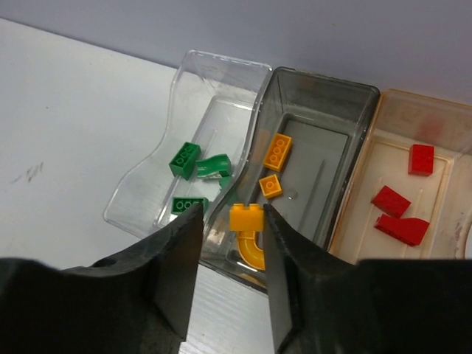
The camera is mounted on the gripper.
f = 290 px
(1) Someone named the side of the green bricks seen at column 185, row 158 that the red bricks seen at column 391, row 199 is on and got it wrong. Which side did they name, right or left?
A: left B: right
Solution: A: left
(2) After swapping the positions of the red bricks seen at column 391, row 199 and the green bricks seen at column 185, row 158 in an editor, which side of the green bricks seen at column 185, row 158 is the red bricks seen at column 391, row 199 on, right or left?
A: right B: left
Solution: B: left
